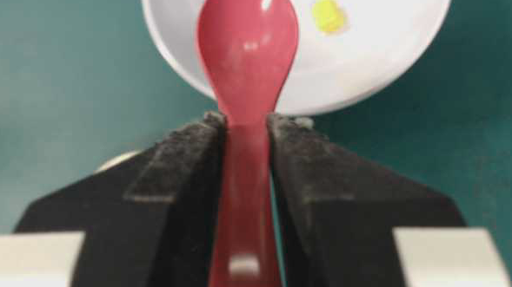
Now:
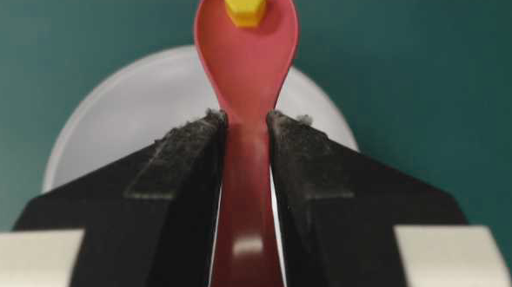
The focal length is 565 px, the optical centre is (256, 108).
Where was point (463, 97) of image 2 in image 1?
out of view
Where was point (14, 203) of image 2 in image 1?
[114, 25]
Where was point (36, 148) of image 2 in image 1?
out of view
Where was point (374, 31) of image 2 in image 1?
out of view
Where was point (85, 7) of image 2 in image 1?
out of view
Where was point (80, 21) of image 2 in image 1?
out of view
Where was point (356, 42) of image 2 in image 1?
out of view
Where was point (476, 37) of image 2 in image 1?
out of view
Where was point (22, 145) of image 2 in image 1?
out of view
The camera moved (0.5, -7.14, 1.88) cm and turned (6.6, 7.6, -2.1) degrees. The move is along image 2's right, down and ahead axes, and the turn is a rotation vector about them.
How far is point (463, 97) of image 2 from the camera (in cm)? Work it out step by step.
In image 1: out of view, so can't triangulate
Depth ≈ 36.4 cm
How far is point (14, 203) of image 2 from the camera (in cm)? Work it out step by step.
In image 1: (114, 25)
Lens distortion: small
Without the rotation = (114, 25) rotated by (-6.6, -7.6, 2.1) degrees = (35, 82)
Disparity in y = 82 - 203 = -121 px
Pixels from centre = 82 - 108 = -26 px
Depth = (focal length * move down - pixels from centre * move ahead) / disparity = (565 * (-7.14) - (-26) * 1.88) / (-121) = (-4034.1 - (-48.88)) / (-121) = -3985.22 / (-121) = 32.9 cm
